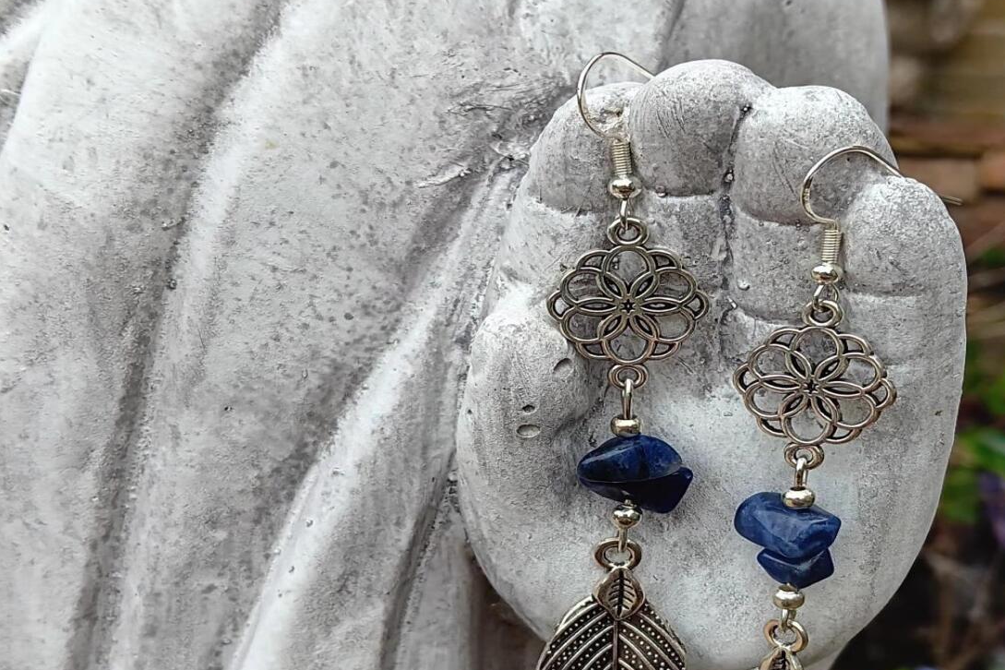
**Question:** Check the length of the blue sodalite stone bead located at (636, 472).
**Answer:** 10 mm

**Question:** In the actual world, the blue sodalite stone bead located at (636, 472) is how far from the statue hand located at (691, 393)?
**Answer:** 10 mm

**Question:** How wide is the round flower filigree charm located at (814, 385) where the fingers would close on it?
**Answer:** 14 mm

